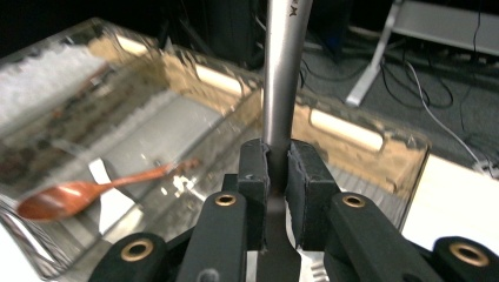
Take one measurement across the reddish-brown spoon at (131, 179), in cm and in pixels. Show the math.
True size: about 17.9 cm
Edge pixels: (17, 214), (197, 160)
Apparent size = sqrt((197 - 17)^2 + (214 - 160)^2) = 188 px
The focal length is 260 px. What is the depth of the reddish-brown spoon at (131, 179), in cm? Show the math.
Depth = focal length * true size / apparent size = 260 * 17.9 / 188 = 24.8 cm
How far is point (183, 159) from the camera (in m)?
0.230
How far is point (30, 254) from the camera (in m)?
0.183
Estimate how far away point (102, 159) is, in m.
0.329
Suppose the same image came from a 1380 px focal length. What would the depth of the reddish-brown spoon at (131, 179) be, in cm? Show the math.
Depth = focal length * true size / apparent size = 1380 * 17.9 / 188 = 131.4 cm
